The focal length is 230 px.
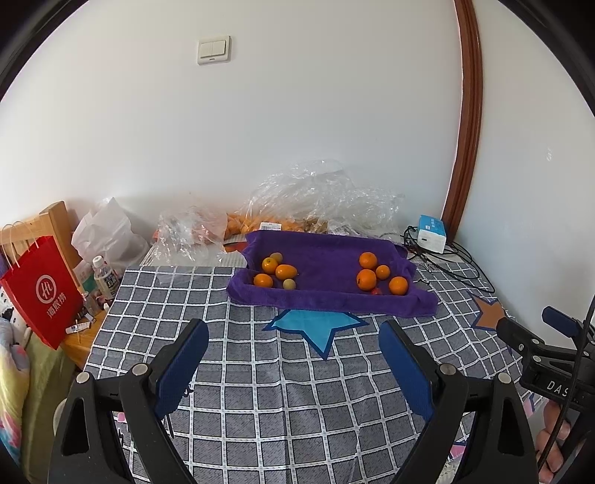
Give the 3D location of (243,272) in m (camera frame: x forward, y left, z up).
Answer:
(0.406, 0.091, -0.026)

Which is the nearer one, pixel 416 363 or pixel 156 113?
pixel 416 363

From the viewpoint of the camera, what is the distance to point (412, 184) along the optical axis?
64.3 cm

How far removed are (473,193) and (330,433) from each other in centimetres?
79.3

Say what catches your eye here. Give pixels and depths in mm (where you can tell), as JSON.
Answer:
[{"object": "purple towel", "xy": [327, 293], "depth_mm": 377}, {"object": "small red fruit", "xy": [376, 290], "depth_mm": 407}, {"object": "red paper bag", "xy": [40, 290]}]

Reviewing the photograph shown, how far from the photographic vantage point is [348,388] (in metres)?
0.268

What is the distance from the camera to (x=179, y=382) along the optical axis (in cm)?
7.3

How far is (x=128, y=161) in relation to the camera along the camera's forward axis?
1.707ft

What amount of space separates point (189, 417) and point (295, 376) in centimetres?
15.6

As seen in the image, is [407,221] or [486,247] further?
[407,221]

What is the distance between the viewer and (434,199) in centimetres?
67.4

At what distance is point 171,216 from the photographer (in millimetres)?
497

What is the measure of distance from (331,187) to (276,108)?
0.870ft

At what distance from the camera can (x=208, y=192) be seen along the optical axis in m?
0.610

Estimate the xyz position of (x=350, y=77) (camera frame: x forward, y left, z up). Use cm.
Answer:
(46.4, -15.4, 49.3)

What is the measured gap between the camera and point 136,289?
1.254ft

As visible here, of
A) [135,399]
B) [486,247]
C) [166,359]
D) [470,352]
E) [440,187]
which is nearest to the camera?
[135,399]

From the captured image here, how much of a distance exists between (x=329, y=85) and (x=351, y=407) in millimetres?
696
